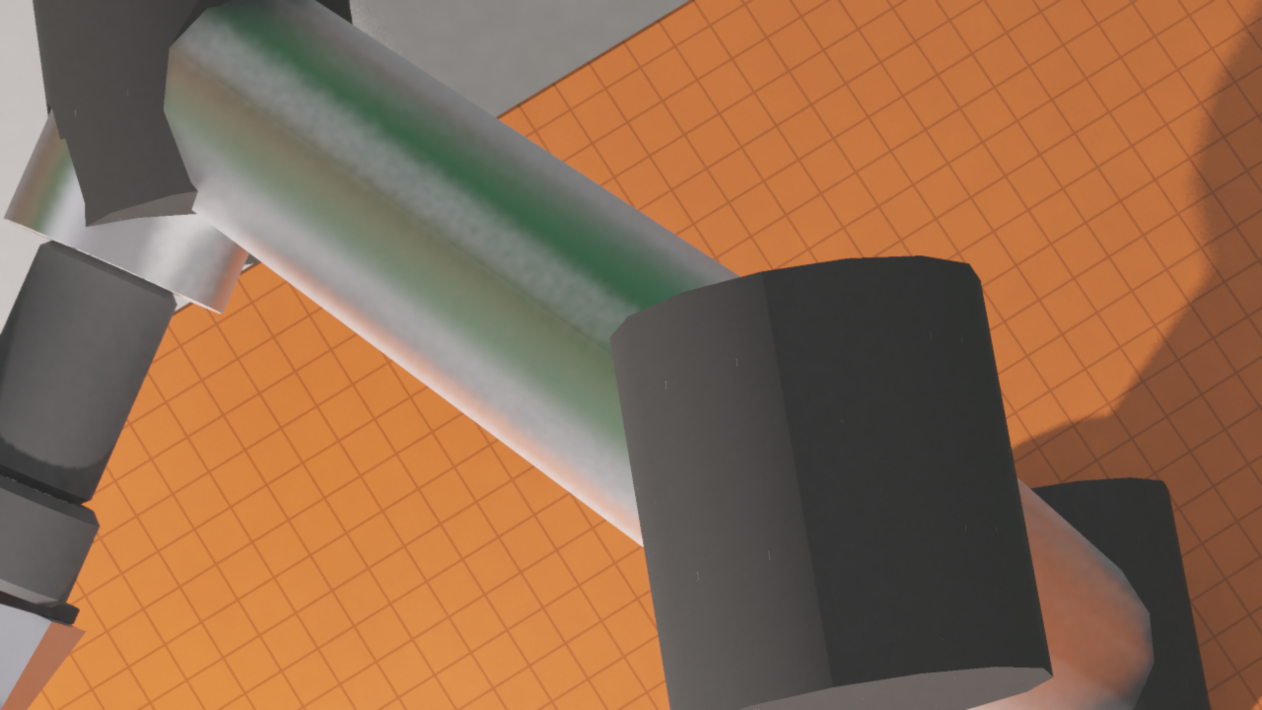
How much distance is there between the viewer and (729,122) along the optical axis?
1.664 m

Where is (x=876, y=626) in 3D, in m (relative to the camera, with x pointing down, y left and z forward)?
(0.068, -0.062, 1.044)

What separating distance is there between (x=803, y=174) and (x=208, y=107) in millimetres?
442

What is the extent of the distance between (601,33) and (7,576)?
1217mm

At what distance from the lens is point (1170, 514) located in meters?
1.479

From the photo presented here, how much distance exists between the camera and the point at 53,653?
1364 millimetres

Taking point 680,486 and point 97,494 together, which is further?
point 97,494

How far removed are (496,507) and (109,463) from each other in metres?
0.154

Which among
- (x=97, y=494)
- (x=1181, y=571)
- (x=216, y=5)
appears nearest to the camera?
(x=216, y=5)

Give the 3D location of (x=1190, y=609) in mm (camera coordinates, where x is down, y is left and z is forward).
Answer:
(91, -200, 1479)

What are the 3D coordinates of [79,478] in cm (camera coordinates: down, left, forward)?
(3.9, 17.5, 131.4)

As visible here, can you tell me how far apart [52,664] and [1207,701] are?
40.8 cm

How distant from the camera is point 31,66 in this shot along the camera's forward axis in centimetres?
247.2

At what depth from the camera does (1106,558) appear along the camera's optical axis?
140.6 centimetres

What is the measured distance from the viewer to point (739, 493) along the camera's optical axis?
3.472ft

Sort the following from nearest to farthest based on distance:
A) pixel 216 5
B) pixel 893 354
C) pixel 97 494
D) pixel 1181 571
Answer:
pixel 893 354, pixel 216 5, pixel 1181 571, pixel 97 494

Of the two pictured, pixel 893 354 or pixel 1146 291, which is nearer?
pixel 893 354

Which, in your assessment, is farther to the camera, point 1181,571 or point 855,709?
point 1181,571

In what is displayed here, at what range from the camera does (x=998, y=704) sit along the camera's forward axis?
127.3cm

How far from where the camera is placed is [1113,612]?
1350mm

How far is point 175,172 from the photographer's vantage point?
1.276 meters

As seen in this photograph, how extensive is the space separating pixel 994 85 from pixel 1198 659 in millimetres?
300

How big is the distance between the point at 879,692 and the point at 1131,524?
0.404 m
